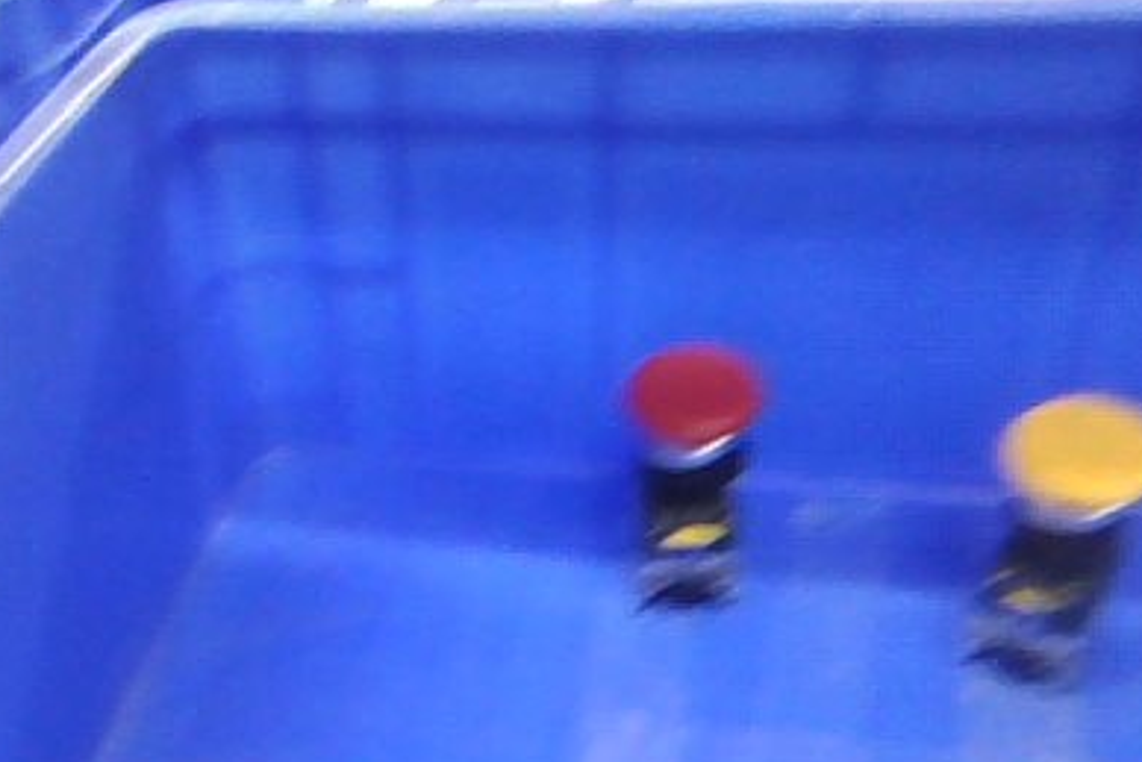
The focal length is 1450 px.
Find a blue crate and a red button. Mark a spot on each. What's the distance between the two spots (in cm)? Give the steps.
Blue crate: pixel (166, 563), depth: about 47.4 cm
Red button: pixel (696, 395), depth: about 41.1 cm
Offset across the image: about 16.6 cm
Depth offset = 47.4 - 41.1 = 6.3 cm
Distance = sqrt(offset across the image^2 + depth offset^2) = sqrt(16.6^2 + 6.3^2) = 17.8 cm
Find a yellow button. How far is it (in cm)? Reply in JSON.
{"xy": [1081, 451], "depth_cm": 37.2}
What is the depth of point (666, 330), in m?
0.459
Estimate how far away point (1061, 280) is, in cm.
41.5
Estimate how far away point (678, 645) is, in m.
0.447
